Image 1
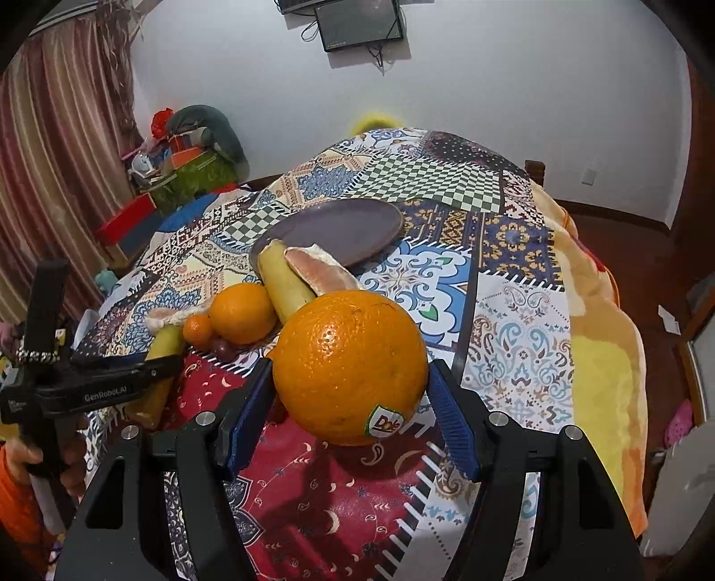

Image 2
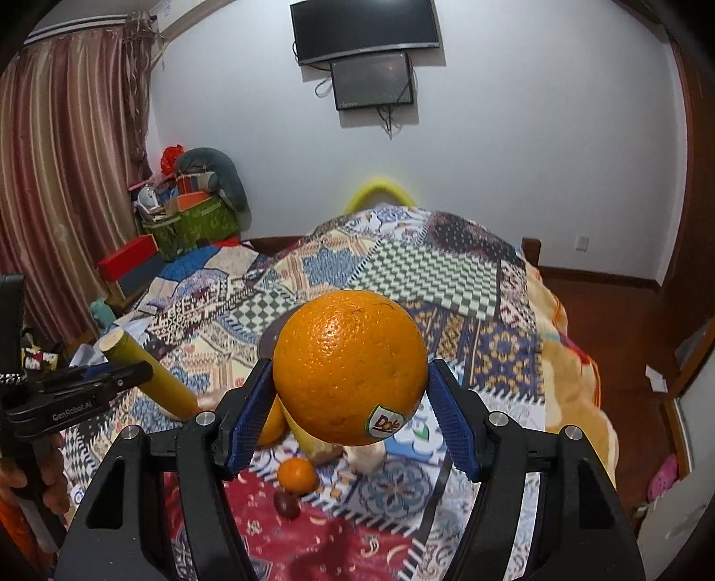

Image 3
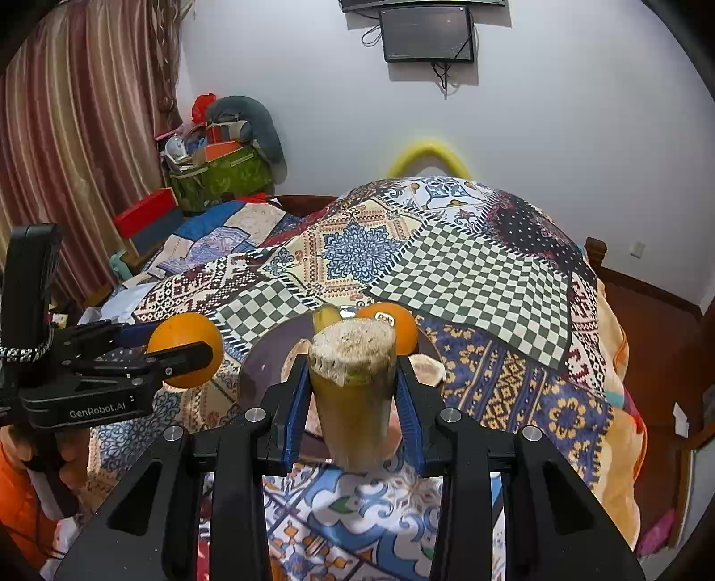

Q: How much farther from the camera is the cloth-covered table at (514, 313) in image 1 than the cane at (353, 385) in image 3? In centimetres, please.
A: 11.7 cm
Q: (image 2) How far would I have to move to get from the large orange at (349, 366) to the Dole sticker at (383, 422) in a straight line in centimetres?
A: 2.5 cm
